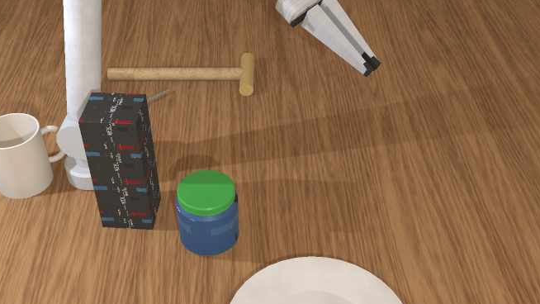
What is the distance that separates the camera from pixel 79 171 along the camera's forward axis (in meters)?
1.03

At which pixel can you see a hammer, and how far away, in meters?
(191,73), 1.264 meters

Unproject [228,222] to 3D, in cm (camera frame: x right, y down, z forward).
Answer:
(-5.8, 9.8, 91.1)

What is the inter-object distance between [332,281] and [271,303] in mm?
90

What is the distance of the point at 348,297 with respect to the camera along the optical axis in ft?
2.90

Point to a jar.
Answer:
[207,212]

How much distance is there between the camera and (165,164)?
109.4 cm

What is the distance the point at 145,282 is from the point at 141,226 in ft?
0.34

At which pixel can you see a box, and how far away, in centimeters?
[121, 159], 89.2 centimeters

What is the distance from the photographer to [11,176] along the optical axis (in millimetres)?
999

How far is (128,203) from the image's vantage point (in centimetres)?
94.8

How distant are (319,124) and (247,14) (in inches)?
16.68

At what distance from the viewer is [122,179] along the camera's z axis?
917 mm

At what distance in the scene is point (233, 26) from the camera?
1443 millimetres

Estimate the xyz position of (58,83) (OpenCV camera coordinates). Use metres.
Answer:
(-0.416, -0.135, 1.276)

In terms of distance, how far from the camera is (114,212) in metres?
0.96

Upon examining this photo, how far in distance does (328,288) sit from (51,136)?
57.0cm
